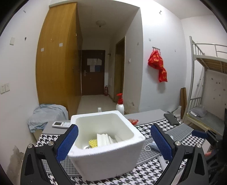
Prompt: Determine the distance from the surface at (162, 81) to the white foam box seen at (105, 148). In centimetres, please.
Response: 167.0 centimetres.

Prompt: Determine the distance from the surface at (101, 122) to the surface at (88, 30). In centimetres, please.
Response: 323.2 centimetres.

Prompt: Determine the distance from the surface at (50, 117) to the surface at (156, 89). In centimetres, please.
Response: 184.9 centimetres.

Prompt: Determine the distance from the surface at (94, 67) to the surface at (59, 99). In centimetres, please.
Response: 274.6 centimetres.

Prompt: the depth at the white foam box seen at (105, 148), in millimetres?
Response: 154 millimetres.

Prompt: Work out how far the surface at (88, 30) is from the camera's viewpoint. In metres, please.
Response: 2.227 metres.

